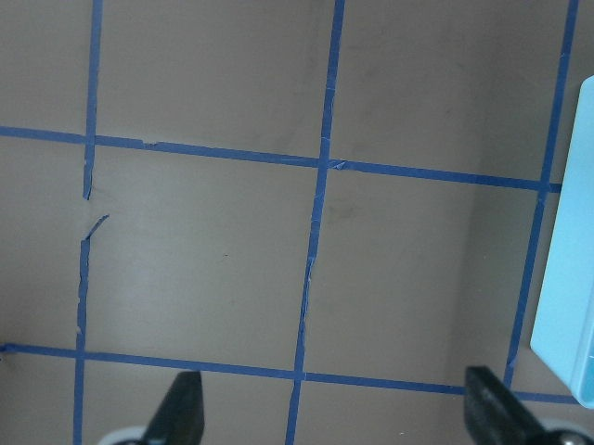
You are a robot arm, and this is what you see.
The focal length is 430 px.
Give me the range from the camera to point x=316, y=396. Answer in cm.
~49.1 cm

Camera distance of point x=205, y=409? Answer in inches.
~19.4 in

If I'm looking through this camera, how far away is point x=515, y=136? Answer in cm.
~45.2 cm

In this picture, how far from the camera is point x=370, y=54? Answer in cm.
~44.0 cm

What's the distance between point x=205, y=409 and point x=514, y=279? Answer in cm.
~37.9 cm

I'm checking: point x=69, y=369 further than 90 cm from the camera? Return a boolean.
False

